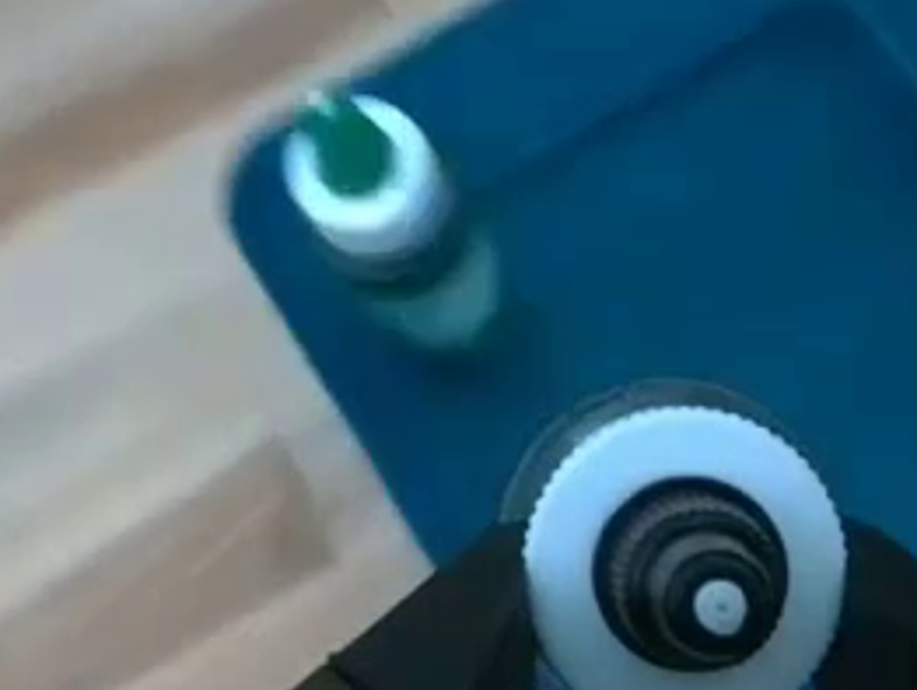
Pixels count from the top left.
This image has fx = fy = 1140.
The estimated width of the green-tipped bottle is 28 mm.
